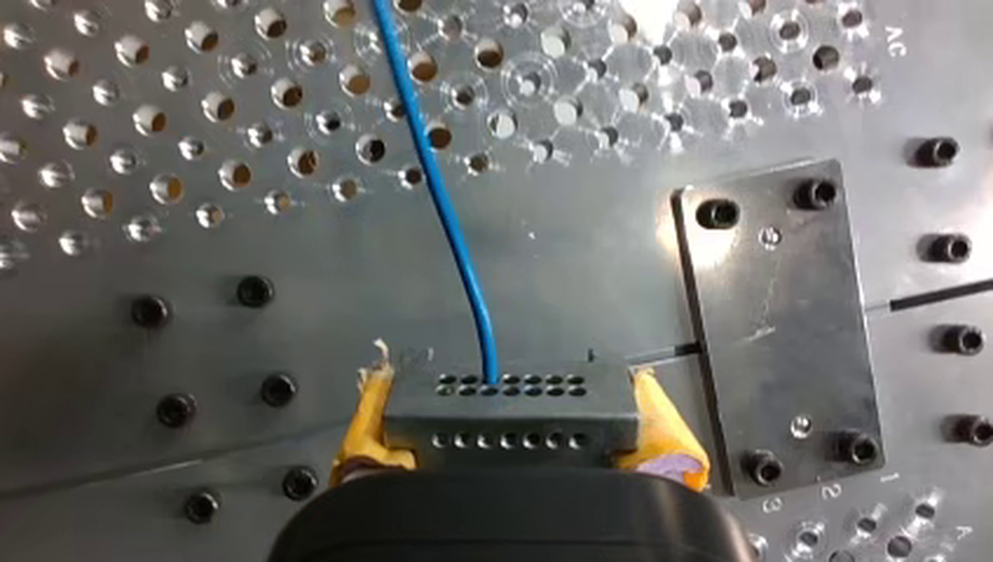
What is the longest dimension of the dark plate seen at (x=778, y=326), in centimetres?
roughly 9.9 cm
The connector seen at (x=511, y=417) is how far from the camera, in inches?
roughly 4.3 in
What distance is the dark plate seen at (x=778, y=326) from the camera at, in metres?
roughly 0.219 m
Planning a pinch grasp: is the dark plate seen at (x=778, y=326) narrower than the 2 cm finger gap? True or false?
false
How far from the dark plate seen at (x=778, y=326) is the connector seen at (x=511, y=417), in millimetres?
roughly 139 mm
